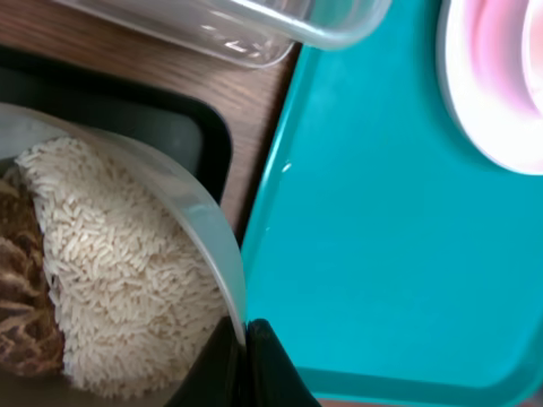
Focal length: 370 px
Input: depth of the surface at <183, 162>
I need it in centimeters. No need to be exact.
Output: The range from the camera to the surface at <183, 162> is 22 centimetres.
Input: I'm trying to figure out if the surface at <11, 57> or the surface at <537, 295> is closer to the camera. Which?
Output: From the camera's viewpoint, the closer of the surface at <11, 57> and the surface at <537, 295> is the surface at <11, 57>.
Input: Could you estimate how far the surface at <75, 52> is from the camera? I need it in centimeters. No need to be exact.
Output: The z-distance from the camera to the surface at <75, 52> is 19 centimetres.
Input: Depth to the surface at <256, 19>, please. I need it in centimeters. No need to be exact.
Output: The distance from the camera to the surface at <256, 19> is 12 centimetres.
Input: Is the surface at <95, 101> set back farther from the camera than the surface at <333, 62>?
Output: no
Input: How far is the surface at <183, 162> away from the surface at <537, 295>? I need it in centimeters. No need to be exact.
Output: The vector from the surface at <183, 162> to the surface at <537, 295> has a length of 32 centimetres.
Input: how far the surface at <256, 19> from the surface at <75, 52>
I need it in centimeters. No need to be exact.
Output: distance from the surface at <256, 19> to the surface at <75, 52> is roughly 12 centimetres
